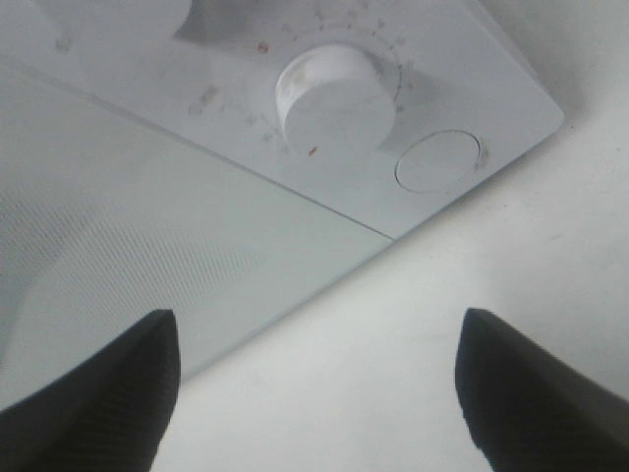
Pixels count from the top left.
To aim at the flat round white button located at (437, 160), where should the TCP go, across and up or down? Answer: About 53 mm right and 22 mm up.
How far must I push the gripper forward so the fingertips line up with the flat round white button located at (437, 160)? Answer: 95 mm ahead.
